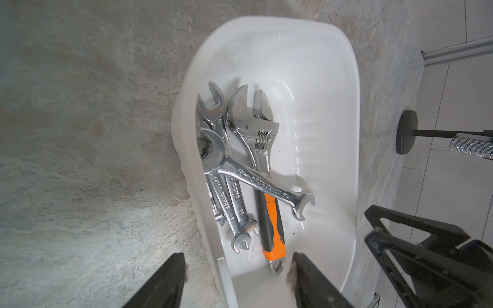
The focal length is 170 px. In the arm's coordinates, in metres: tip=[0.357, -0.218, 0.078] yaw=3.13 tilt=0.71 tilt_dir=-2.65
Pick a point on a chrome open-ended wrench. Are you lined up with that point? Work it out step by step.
Chrome open-ended wrench: at (263, 184)
Where the gripper would land if it went straight down: (196, 214)
Offset right in the picture ≈ 0.059 m
Offset up in the picture ≈ 0.018 m
Picture right, in the arm's axes = (cos(yaw), sin(yaw)) = (cos(3.13), sin(3.13)) = (-1.000, 0.012)
Picture up, in the arm's axes = (-sin(yaw), cos(yaw)) = (-0.012, -1.000)
Move = offset right * picture right + offset up * picture up = 0.059 * (-1.000, 0.012) + 0.018 * (-0.012, -1.000) = (-0.059, -0.017) m
Target = tip + move = (0.357, -0.218) + (-0.059, -0.017) = (0.298, -0.235) m
Length of the move = sqrt((-0.059)^2 + (-0.017)^2) = 0.061 m
Lined up (within 0.02 m)? 0.061 >= 0.02, so no
